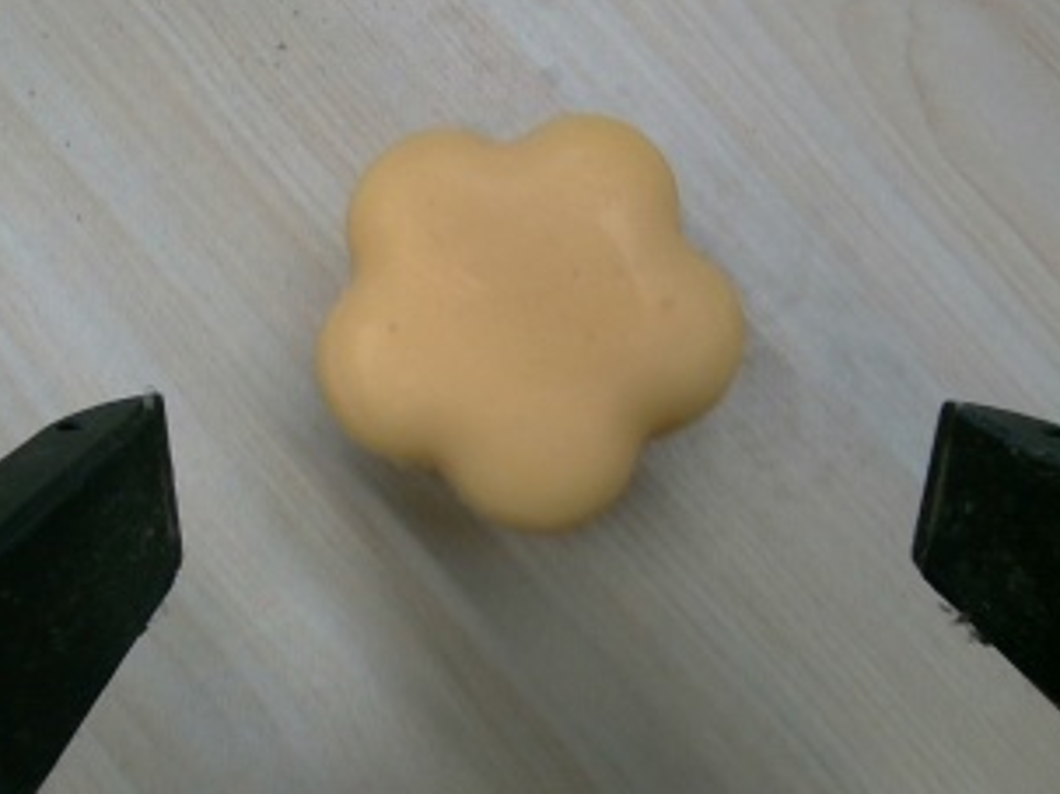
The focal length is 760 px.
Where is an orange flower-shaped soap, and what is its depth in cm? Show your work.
Location: (533, 330)
Endpoints: (370, 450), (667, 163)
Size in pixels = √((667 − 370)² + (450 − 163)²) = 413 px
Physical size ≈ 6.2 cm
Depth = focal length × physical size / size in pixels = 760 × 6.2 / 413 = 11.4 cm
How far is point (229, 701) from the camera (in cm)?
13.6
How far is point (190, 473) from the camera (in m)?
0.140
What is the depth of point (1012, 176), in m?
0.148
